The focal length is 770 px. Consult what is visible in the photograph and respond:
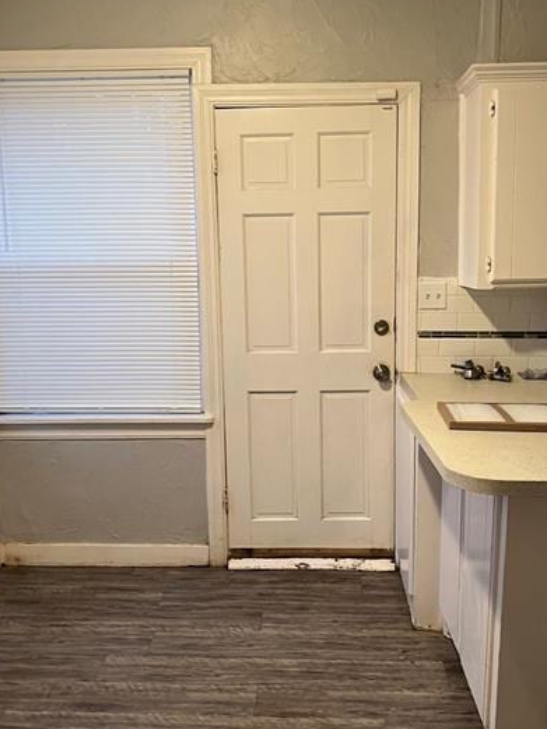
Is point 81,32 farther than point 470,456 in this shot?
Yes

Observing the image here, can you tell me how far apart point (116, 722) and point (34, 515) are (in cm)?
136

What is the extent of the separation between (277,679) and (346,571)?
0.90 m

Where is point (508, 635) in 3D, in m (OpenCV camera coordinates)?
(0.61, 0.71, 1.98)

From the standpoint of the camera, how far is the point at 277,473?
3427mm

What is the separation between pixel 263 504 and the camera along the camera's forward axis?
3.45 metres

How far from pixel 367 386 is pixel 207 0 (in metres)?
1.72

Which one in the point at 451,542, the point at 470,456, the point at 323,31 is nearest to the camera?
the point at 470,456

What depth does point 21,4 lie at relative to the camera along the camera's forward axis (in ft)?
10.4

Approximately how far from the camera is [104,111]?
3.21 metres

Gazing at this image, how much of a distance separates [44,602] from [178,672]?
0.82 metres

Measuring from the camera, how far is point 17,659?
2.71 meters

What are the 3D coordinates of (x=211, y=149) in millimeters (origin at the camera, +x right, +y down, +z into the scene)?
(-255, -891, 3207)

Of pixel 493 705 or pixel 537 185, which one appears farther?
pixel 537 185

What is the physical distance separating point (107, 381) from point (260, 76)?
1.44 meters

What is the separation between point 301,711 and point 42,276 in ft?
6.75

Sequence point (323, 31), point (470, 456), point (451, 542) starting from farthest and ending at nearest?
1. point (323, 31)
2. point (451, 542)
3. point (470, 456)

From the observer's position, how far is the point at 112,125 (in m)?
3.22

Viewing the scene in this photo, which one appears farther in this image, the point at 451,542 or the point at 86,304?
the point at 86,304

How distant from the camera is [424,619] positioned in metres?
2.84

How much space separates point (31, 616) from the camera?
3.02 meters

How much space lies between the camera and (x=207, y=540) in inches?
136

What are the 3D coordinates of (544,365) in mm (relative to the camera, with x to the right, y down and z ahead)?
(1150, 7, 3243)
